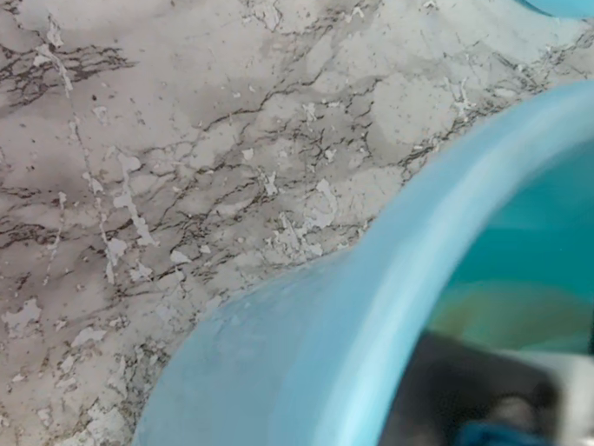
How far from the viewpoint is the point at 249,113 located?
0.32 meters

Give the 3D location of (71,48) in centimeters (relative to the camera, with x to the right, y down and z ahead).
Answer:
(-10.9, -7.8, 27.8)

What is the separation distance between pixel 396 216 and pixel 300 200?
238mm

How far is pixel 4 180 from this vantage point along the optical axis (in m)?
0.25

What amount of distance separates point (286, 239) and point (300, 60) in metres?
0.10

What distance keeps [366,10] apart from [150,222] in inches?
7.67

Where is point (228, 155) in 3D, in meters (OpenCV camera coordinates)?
(-0.036, -0.033, 0.303)

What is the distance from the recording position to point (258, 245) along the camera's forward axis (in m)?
0.30

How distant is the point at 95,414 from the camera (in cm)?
24.3

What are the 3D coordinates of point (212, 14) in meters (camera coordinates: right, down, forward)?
(-0.047, -0.106, 0.319)

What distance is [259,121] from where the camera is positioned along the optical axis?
0.32m

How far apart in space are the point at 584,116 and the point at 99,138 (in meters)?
0.23

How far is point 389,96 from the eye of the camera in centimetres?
36.3

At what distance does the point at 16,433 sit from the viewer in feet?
0.75

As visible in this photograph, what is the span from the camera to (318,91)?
1.114 feet

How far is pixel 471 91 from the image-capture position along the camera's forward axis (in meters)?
0.40

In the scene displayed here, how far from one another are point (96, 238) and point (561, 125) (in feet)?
0.70
